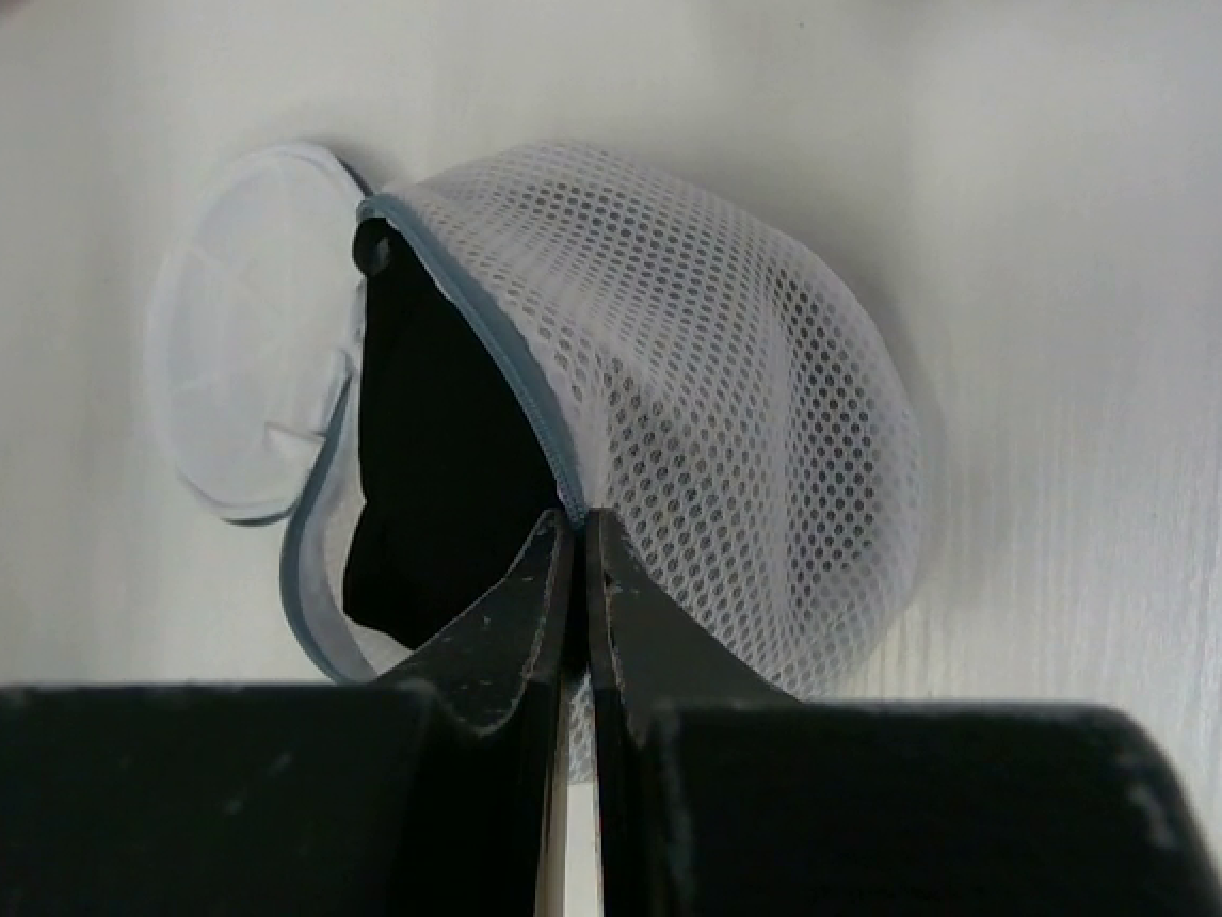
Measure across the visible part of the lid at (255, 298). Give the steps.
Physical span ≈ 16.6 cm
Edge pixels: (243, 521), (264, 151)
Span in pixels = √((264 - 243)² + (521 - 151)²) = 371 px
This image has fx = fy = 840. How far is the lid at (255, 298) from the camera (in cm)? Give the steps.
Depth = focal length × physical span / span in pixels = 840 × 16.6 / 371 = 37.6 cm
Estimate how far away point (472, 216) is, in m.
0.18
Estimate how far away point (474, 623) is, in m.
0.09
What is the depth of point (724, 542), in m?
0.17
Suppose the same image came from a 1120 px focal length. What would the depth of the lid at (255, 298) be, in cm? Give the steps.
Depth = focal length × physical span / span in pixels = 1120 × 16.6 / 371 = 50.1 cm
